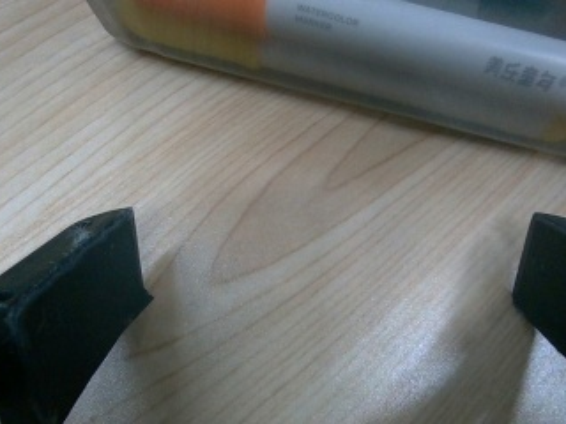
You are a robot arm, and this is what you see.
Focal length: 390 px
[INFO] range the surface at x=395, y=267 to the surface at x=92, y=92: 0.110 metres.
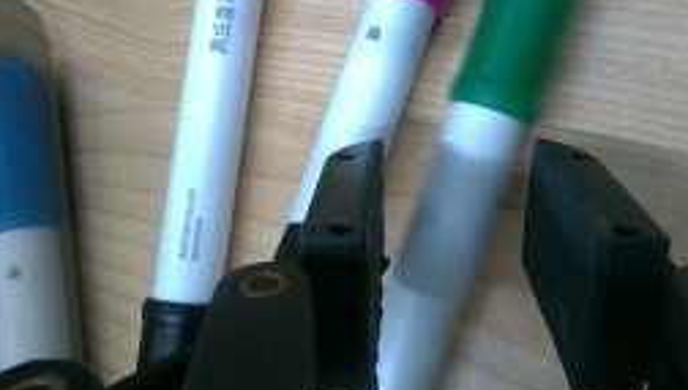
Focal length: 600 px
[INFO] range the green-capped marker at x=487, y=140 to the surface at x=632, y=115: 0.028 metres.
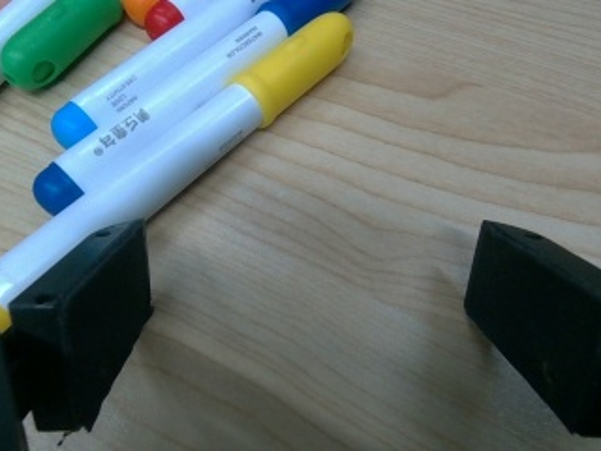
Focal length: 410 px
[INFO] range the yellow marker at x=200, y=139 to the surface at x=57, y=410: 0.072 metres.
